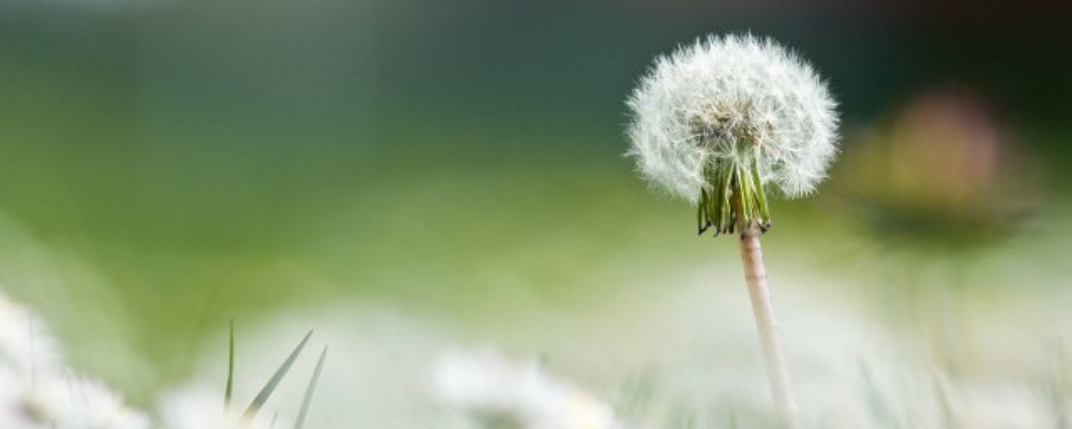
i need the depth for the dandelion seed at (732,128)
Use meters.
That's 0.379m.
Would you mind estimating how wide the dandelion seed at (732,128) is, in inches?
Roughly 1.7in.
